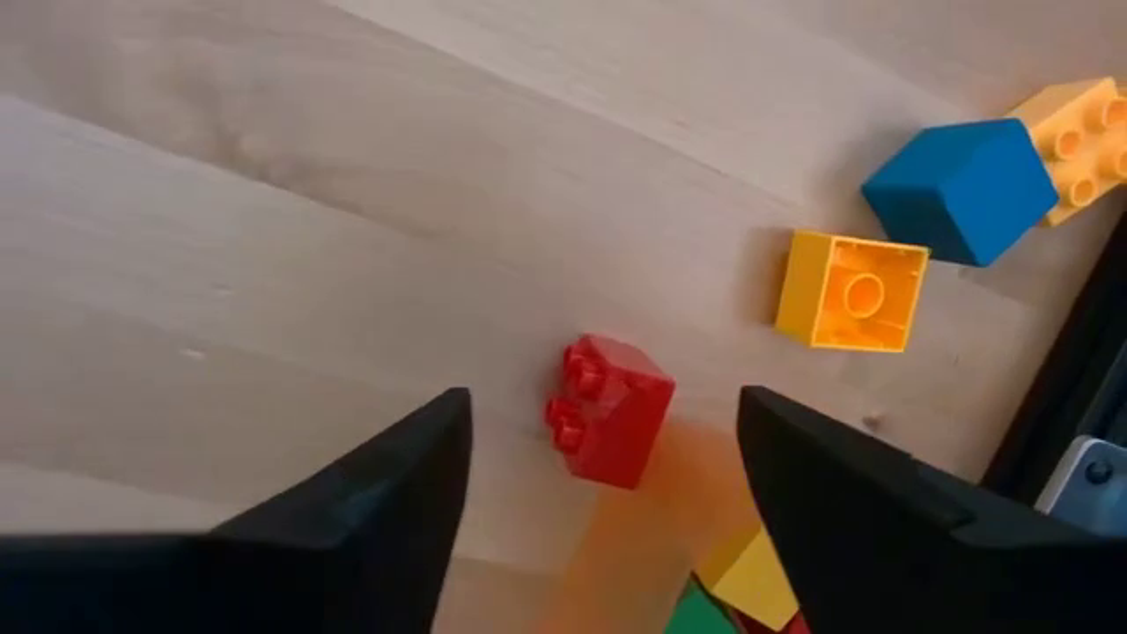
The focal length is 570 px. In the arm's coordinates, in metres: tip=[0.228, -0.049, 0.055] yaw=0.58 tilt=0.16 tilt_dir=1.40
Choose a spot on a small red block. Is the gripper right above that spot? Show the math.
Small red block: at (606, 409)
Going straight down, the gripper lands at: (577, 329)
Gap right in the picture ~ 0.005 m
Gap up in the picture ~ -0.015 m
Picture right, in the arm's axes = (cos(yaw), sin(yaw)) = (cos(0.58), sin(0.58)) = (0.836, 0.548)
Picture up, in the arm's axes = (-sin(yaw), cos(yaw)) = (-0.548, 0.836)
Move = gap right * picture right + gap up * picture up = 0.005 * (0.836, 0.548) + (-0.015) * (-0.548, 0.836) = (0.012, -0.010) m
Goal = tip + move = (0.228, -0.049) + (0.012, -0.010) = (0.240, -0.059) m
Distance to move = sqrt(0.012**2 + (-0.010)**2) = 0.016 m
Lined up (within 0.02 m)? 0.016 < 0.02, so yes
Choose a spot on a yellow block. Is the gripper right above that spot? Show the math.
Yellow block: at (853, 289)
Going straight down, the gripper lands at: (577, 329)
Gap right in the picture ~ 0.080 m
Gap up in the picture ~ 0.012 m
Picture right, in the arm's axes = (cos(yaw), sin(yaw)) = (cos(0.58), sin(0.58)) = (0.836, 0.548)
Picture up, in the arm's axes = (-sin(yaw), cos(yaw)) = (-0.548, 0.836)
Move = gap right * picture right + gap up * picture up = 0.080 * (0.836, 0.548) + 0.012 * (-0.548, 0.836) = (0.060, 0.054) m
Goal = tip + move = (0.228, -0.049) + (0.060, 0.054) = (0.288, 0.005) m
Distance to move = sqrt(0.060**2 + 0.054**2) = 0.081 m
Lined up (within 0.02 m)? 0.081 >= 0.02, so no
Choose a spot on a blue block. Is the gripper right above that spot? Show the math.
Blue block: at (960, 185)
Going straight down, the gripper lands at: (577, 329)
Gap right in the picture ~ 0.102 m
Gap up in the picture ~ 0.042 m
Picture right, in the arm's axes = (cos(yaw), sin(yaw)) = (cos(0.58), sin(0.58)) = (0.836, 0.548)
Picture up, in the arm's axes = (-sin(yaw), cos(yaw)) = (-0.548, 0.836)
Move = gap right * picture right + gap up * picture up = 0.102 * (0.836, 0.548) + 0.042 * (-0.548, 0.836) = (0.062, 0.091) m
Goal = tip + move = (0.228, -0.049) + (0.062, 0.091) = (0.290, 0.042) m
Distance to move = sqrt(0.062**2 + 0.091**2) = 0.110 m
Lined up (within 0.02 m)? 0.110 >= 0.02, so no
